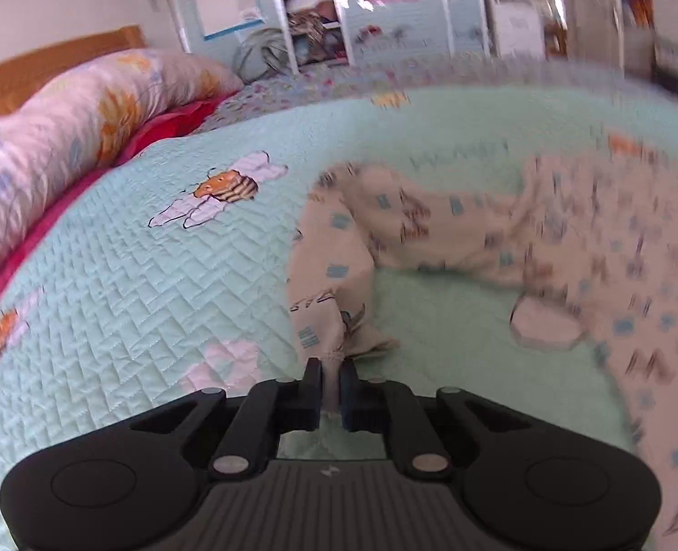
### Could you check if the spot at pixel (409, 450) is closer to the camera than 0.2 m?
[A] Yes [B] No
A

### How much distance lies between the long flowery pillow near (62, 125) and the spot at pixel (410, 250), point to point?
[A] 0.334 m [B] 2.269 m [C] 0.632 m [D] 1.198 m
C

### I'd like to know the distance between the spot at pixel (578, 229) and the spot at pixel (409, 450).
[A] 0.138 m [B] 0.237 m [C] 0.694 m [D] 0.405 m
B

